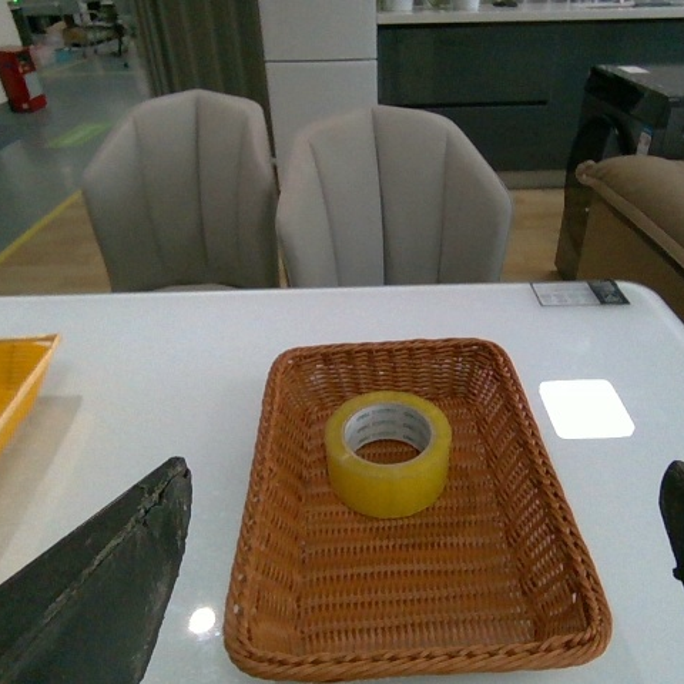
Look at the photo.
Question: Work out how much the end effector should move sideways and vertically to point at the tape at (381, 490). Measure in centimeters. Number only. Use signs: + is right and down.
Answer: -0.7, 26.5

Question: Forward gap along the approach axis between gripper tips and the tape at (381, 490) (centimeters)? Number only.
Answer: 26.9

